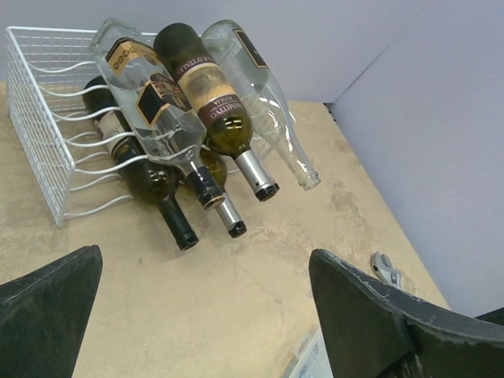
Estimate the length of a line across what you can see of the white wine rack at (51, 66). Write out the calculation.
Real span ≈ 24.4 cm
Edges: (33, 27), (107, 207)
Apparent span = √((107 - 33)² + (207 - 27)²) = 195 px
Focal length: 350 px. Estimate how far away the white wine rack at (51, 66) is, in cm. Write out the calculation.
Distance = focal length · real span / apparent span = 350 · 24.4 / 195 = 43.8 cm
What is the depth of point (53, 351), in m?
0.10
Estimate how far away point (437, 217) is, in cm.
80.2
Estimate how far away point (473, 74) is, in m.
0.72
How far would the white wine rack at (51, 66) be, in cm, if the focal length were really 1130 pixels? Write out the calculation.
Distance = focal length · real span / apparent span = 1130 · 24.4 / 195 = 141.4 cm
